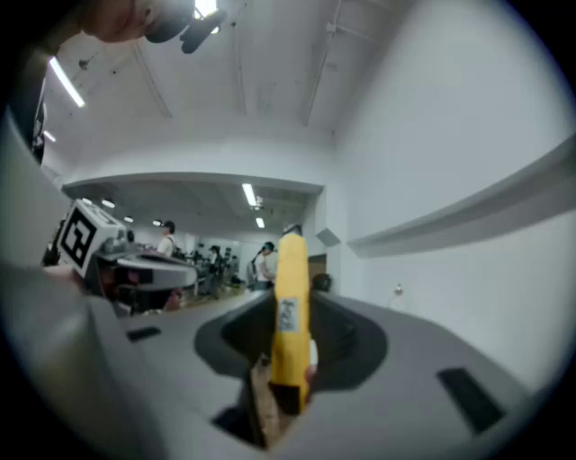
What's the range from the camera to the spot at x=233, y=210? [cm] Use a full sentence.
The estimated depth of the spot at x=233, y=210 from the camera is 463.8 cm.
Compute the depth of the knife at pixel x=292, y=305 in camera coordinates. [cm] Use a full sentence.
The z-distance from the camera to the knife at pixel x=292, y=305 is 10.0 cm.
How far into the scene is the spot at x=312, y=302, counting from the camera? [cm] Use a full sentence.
Measured from the camera, the spot at x=312, y=302 is 10.0 cm away.
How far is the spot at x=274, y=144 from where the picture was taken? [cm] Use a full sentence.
The picture puts the spot at x=274, y=144 at a depth of 136.5 cm.
